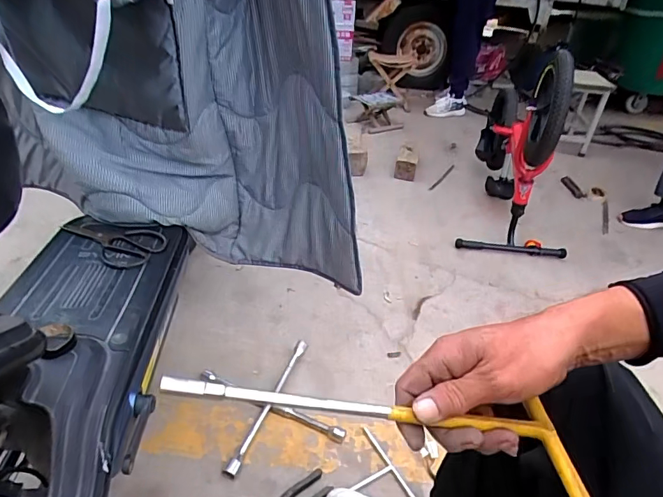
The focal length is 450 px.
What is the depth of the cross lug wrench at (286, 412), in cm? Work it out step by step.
Edges: (222, 471), (345, 430)
True size across the line of sight ≈ 27.9 cm
Size in pixels = √((345 - 222)² + (471 - 430)²) = 130 px
Distance from the camera = focal length × true size / size in pixels = 450 × 27.9 / 130 = 96.6 cm
